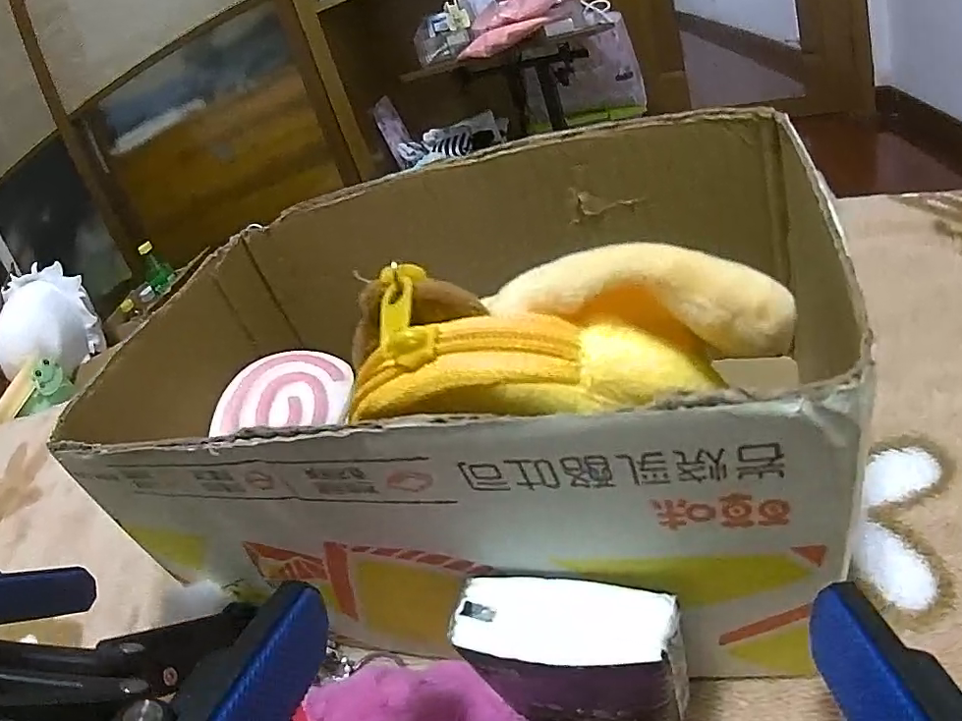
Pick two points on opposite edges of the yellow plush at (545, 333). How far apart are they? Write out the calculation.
Real size ≈ 7.5 cm
Endpoints: (376, 349), (794, 311)
Apparent size = √((794 - 376)² + (349 - 311)²) = 420 px
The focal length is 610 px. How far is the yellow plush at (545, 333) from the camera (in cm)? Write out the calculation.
Distance from the camera = focal length × real size / apparent size = 610 × 7.5 / 420 = 10.9 cm
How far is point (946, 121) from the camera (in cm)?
136.7
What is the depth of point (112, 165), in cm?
113.6
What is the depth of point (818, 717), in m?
0.143
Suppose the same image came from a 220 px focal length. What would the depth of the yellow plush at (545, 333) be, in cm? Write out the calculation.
Distance from the camera = focal length × real size / apparent size = 220 × 7.5 / 420 = 3.9 cm
